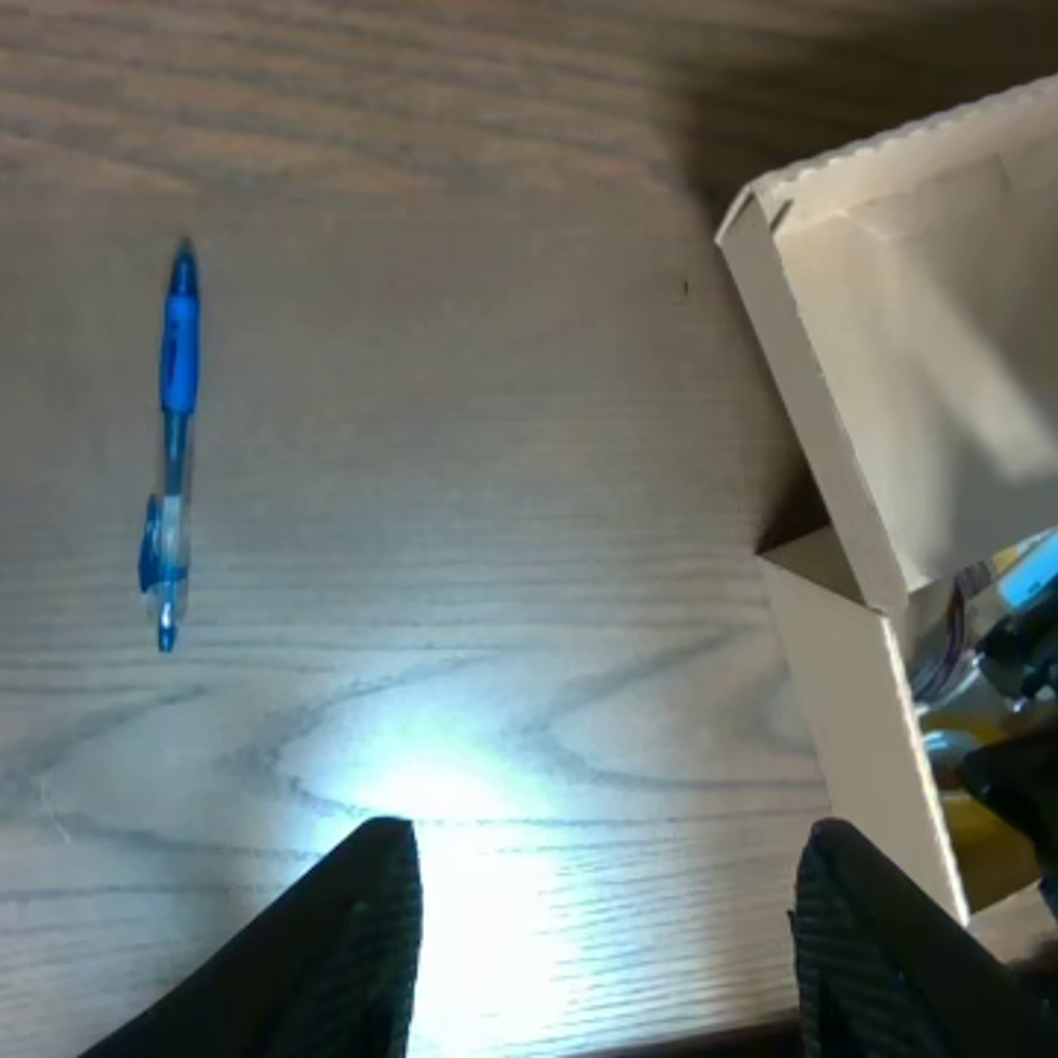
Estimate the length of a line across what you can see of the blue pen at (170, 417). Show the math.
Real size: about 14.6 cm
Endpoints: (158, 650), (180, 248)
Size in pixels = sqrt((180 - 158)^2 + (650 - 248)^2) = 403 px
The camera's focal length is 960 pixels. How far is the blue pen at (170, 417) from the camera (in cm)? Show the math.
Distance = focal length * real size / size in pixels = 960 * 14.6 / 403 = 34.8 cm
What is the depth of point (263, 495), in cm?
35.6
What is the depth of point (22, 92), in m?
0.31
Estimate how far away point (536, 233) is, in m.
0.37
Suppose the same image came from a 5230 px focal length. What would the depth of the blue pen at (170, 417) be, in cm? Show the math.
Distance = focal length * real size / size in pixels = 5230 * 14.6 / 403 = 189.5 cm
